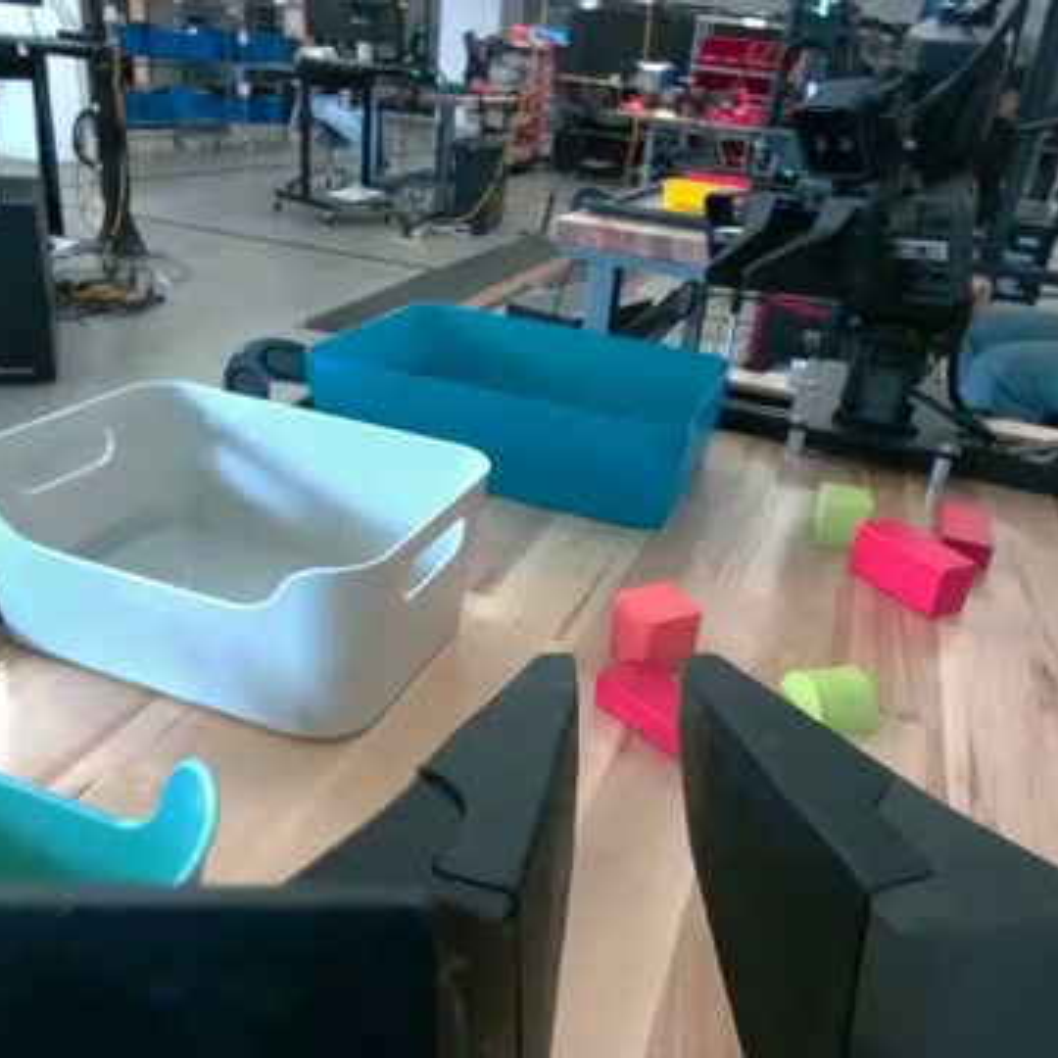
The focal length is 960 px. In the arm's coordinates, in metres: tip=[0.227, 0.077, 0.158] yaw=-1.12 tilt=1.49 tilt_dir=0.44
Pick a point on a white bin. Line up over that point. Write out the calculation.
White bin: at (227, 533)
Where the gripper would land: below the image
Offset right in the image ≈ -0.169 m
Offset up in the image ≈ 0.361 m
Image right, in the arm's axes = (cos(yaw), sin(yaw)) = (cos(-1.12), sin(-1.12)) = (0.436, -0.900)
Image up, in the arm's axes = (-sin(yaw), cos(yaw)) = (0.900, 0.436)
Move = offset right * image right + offset up * image up = -0.169 * (0.436, -0.900) + 0.361 * (0.900, 0.436) = (0.251, 0.309) m
Goal = tip + move = (0.227, 0.077) + (0.251, 0.309) = (0.478, 0.386) m
Length of the move = sqrt(0.251^2 + 0.309^2) = 0.398 m
Lined up to begin with (within 0.02 m)? 0.398 >= 0.02, so no
